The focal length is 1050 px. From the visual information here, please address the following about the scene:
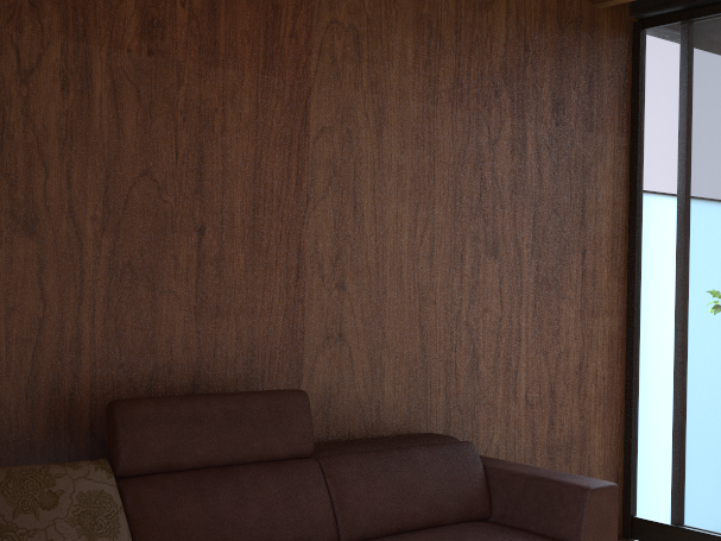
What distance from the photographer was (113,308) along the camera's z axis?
3.16 m

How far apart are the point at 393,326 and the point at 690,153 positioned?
1531 millimetres

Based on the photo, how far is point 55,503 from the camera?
2.72m

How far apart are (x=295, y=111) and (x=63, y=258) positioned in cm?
91

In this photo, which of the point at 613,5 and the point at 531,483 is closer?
the point at 531,483

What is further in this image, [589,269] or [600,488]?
[589,269]

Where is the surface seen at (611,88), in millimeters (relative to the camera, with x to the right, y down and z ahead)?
(1082, -787, 4468)

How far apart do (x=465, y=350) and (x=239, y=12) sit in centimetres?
148

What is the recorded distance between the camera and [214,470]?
3.06m

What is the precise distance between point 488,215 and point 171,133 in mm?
1332

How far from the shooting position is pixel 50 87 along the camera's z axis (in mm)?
3051

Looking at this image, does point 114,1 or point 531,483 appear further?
point 531,483

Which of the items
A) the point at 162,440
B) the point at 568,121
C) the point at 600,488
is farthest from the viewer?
the point at 568,121

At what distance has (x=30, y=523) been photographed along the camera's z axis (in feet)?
8.72

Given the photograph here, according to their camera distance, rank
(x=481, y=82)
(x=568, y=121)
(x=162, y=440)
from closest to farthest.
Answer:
(x=162, y=440) → (x=481, y=82) → (x=568, y=121)

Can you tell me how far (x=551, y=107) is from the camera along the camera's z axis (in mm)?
4249

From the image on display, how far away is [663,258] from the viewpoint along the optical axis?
440 centimetres

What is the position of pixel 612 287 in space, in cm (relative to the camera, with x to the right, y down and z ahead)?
(109, 7, 448)

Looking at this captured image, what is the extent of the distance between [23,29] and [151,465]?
125 cm

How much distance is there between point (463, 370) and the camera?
156 inches

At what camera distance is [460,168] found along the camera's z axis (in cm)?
396

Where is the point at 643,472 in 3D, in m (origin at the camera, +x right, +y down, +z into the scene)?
(1.22, 0.87, 4.46)

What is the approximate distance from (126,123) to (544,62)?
71.5 inches
